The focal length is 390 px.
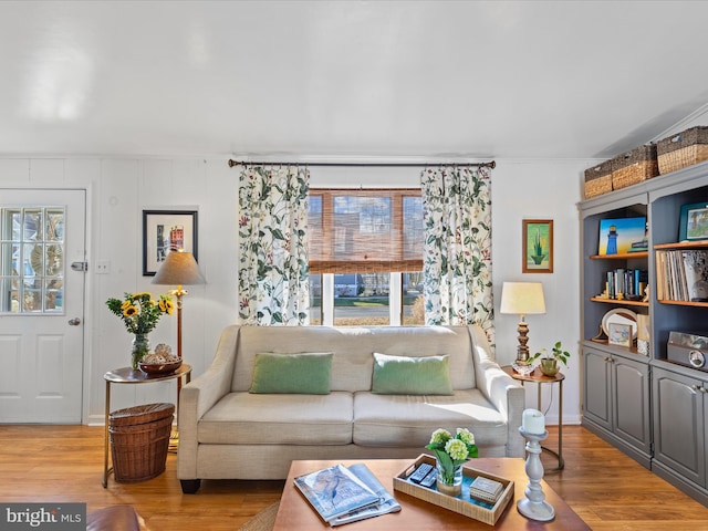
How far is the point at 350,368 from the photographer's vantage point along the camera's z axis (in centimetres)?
296

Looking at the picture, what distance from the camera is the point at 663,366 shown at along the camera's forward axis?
2.49m

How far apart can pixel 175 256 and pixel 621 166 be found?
3.40 metres

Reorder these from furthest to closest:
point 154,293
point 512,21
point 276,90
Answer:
point 154,293 → point 276,90 → point 512,21

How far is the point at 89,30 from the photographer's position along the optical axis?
5.63ft

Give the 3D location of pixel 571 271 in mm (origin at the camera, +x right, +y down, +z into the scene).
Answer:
(1909, 53, 3424)

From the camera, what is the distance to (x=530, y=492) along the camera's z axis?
1529 mm

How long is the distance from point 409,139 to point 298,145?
90 cm

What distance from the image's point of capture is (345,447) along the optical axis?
2.33 metres

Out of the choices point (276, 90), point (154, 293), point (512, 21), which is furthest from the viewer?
point (154, 293)

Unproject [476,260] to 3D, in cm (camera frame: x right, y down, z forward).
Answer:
(104, -4, 331)

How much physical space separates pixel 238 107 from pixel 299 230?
3.65ft

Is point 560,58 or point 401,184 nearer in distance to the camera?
point 560,58

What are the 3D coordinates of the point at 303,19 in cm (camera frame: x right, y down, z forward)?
(-21, -105, 166)

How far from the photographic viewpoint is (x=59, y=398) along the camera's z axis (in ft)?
11.0

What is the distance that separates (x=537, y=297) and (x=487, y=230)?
0.70 meters

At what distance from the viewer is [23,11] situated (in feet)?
5.25

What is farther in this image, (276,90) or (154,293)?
(154,293)

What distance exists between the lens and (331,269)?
3.40m

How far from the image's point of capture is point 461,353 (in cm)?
301

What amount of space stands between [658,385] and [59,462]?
13.2 ft

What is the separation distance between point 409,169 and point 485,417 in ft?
6.77
